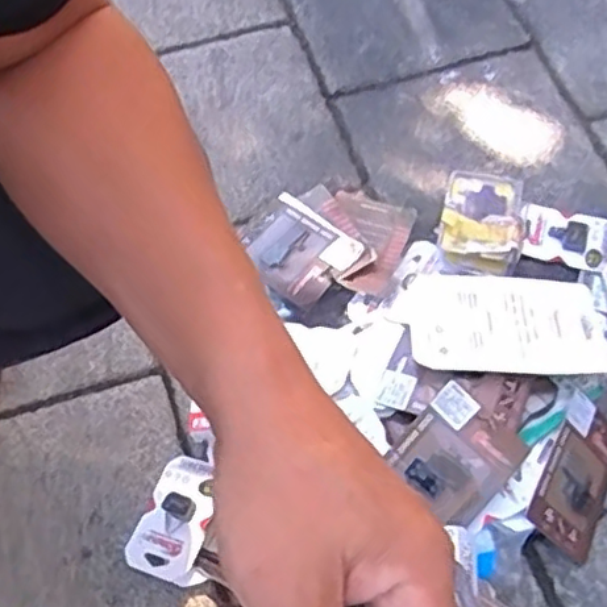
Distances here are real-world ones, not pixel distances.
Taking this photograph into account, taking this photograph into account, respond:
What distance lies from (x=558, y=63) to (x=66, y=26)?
0.654 m

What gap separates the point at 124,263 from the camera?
33.7 cm

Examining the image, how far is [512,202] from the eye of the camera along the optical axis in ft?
2.486

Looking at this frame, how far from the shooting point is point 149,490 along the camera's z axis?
26.36 inches

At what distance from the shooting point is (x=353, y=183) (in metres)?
0.807

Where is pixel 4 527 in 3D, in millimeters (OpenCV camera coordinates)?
(-252, 189, 661)

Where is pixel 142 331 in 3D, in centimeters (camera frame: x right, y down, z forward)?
(-7.2, 1.2, 35.0)

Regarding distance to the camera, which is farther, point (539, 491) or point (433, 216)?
point (433, 216)

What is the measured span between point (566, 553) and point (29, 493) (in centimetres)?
45.0

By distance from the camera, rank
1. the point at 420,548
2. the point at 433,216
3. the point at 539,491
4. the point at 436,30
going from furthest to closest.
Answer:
the point at 436,30, the point at 433,216, the point at 539,491, the point at 420,548

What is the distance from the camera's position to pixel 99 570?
0.644 meters

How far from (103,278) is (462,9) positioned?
0.691 metres

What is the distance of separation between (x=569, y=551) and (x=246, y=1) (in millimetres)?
683

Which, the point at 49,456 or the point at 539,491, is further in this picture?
the point at 49,456

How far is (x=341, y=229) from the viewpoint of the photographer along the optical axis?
753 mm

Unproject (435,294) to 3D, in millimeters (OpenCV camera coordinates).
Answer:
(118, -8, 703)

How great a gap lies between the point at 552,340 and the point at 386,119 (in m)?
0.314

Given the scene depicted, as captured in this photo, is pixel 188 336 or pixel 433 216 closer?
pixel 188 336

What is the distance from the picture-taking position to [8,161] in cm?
37.7

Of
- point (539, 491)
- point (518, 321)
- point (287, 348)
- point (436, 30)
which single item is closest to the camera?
point (287, 348)

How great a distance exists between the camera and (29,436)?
2.272 ft

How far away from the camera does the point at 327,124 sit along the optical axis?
0.848m

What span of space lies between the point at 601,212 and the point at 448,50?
0.840 ft
